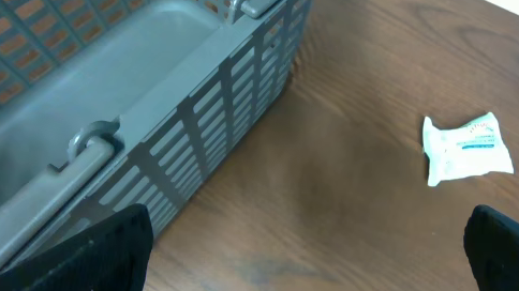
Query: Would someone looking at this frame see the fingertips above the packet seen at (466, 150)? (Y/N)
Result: N
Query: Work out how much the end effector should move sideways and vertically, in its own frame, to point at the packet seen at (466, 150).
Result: right: 20.1 cm; down: 17.2 cm
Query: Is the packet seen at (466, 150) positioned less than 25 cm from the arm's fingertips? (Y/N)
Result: N
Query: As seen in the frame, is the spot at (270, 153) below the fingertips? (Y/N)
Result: N
